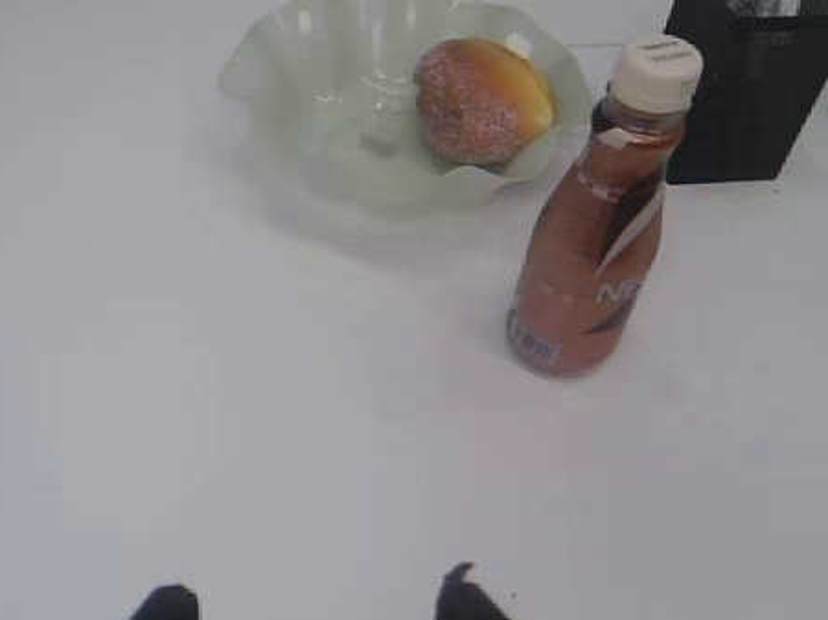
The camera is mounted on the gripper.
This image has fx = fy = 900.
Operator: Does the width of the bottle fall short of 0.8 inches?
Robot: No.
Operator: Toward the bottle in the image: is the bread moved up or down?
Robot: down
